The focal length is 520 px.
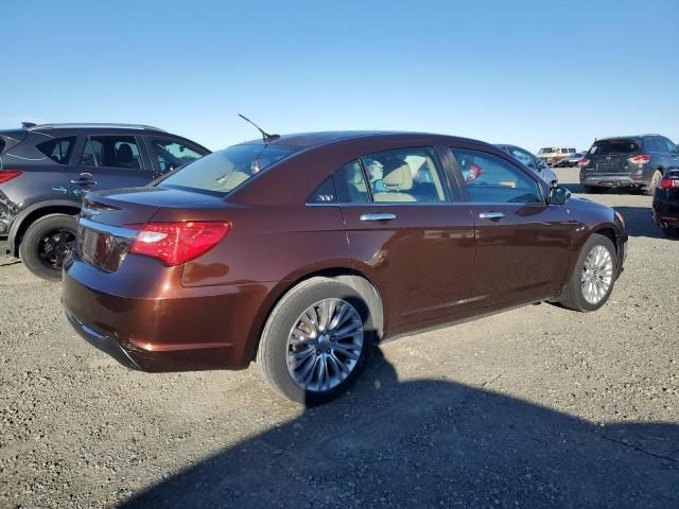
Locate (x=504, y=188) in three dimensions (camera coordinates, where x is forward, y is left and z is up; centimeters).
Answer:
(416, -131, 53)

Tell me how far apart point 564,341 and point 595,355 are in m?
0.30

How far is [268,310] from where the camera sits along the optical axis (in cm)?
290

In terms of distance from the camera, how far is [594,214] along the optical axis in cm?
474

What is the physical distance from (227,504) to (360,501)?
1.90ft

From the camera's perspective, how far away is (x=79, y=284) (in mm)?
2971

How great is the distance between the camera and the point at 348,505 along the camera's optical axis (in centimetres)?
227

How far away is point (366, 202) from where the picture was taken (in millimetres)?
3314

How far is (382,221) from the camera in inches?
129

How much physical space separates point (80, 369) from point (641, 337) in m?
4.29

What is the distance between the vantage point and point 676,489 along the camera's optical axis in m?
2.35

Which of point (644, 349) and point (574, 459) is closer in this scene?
point (574, 459)

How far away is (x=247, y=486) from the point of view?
240 cm

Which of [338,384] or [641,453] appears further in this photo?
[338,384]

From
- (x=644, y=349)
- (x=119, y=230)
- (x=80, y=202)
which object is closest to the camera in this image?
(x=119, y=230)

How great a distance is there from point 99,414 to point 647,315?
457cm

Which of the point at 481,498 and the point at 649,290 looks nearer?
the point at 481,498

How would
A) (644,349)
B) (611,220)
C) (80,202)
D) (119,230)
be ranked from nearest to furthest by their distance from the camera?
(119,230), (644,349), (611,220), (80,202)

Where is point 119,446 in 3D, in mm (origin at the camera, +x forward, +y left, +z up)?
(2709, 1143, -1000)

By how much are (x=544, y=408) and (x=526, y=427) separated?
0.28 m

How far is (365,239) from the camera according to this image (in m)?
3.20

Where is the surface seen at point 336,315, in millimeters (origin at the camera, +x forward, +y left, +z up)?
(3152, 16, -369)

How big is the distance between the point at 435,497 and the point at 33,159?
5.56 metres
